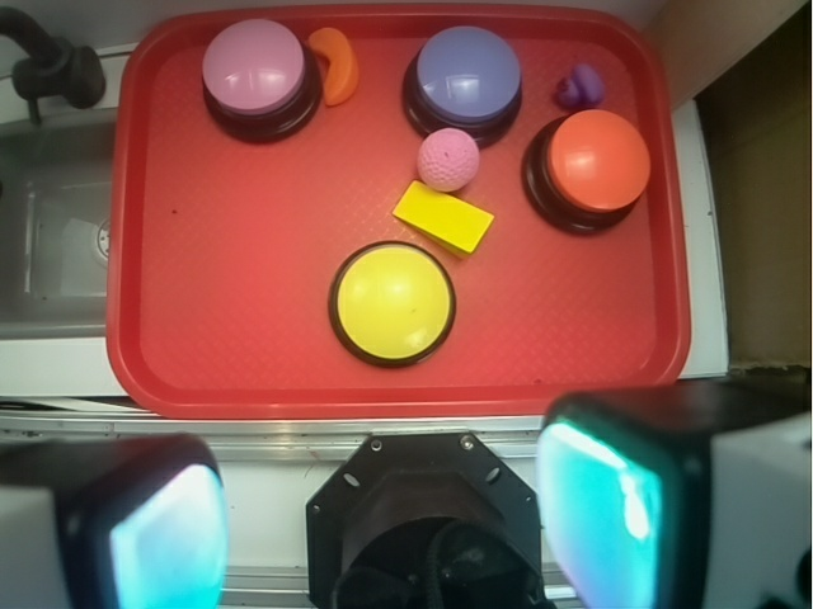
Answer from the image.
In a horizontally mirrored copy of this shot, the pink button at pixel (254, 66) sits on which side of the pink ball, left or right? Format: JSON
Answer:
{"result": "right"}
From the viewpoint of someone facing the lens, which side is the pink button at pixel (254, 66) on when compared to the pink ball, right or left? Format: JSON
Answer:
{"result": "right"}
Which half of the photo should I crop off to remove the part of the red tray at pixel (140, 317), left or right? Format: JSON
Answer:
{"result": "left"}
Scanning the photo bottom row first and moving up, which gets encountered earlier, the pink ball or the pink button at pixel (254, 66)? Format: JSON
Answer:
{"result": "the pink ball"}
